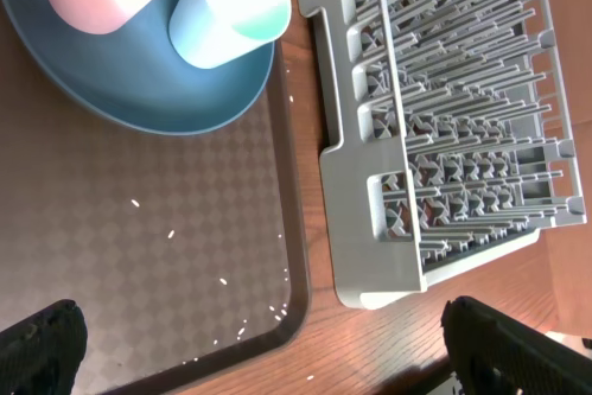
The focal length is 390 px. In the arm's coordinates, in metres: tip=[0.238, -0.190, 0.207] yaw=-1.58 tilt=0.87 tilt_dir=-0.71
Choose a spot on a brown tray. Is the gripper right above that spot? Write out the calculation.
Brown tray: at (94, 241)
Going straight down, the gripper lands at: (69, 270)
Error right in the picture ≈ 0.015 m
Error up in the picture ≈ 0.020 m
Picture right, in the arm's axes = (cos(yaw), sin(yaw)) = (cos(-1.58), sin(-1.58)) = (-0.009, -1.000)
Picture up, in the arm's axes = (-sin(yaw), cos(yaw)) = (1.000, -0.009)
Move = error right · picture right + error up · picture up = 0.015 · (-0.009, -1.000) + 0.020 · (1.000, -0.009) = (0.020, -0.015) m
New position = tip + move = (0.238, -0.190) + (0.020, -0.015) = (0.258, -0.205) m
Length of the move = √(0.020² + (-0.015)²) = 0.025 m
Lined up (within 0.02 m)? 0.025 ≥ 0.02, so no
